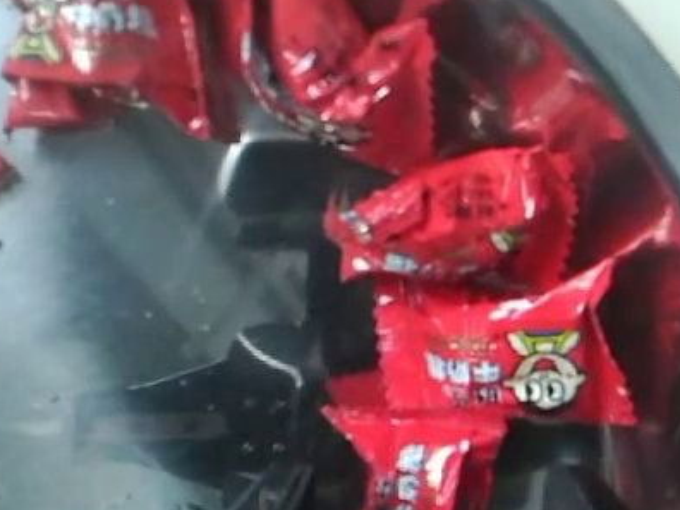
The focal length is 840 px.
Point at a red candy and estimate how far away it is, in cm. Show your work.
Position in the image: (519, 356)
Endpoints: (382, 362), (604, 344)
Apparent span = sqrt((604 - 382)^2 + (362 - 344)^2) = 223 px
True span ≈ 3.7 cm
Distance = focal length * true span / apparent span = 840 * 3.7 / 223 = 13.9 cm
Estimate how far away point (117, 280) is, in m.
0.138
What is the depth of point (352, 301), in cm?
14.2
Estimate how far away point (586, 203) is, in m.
0.125
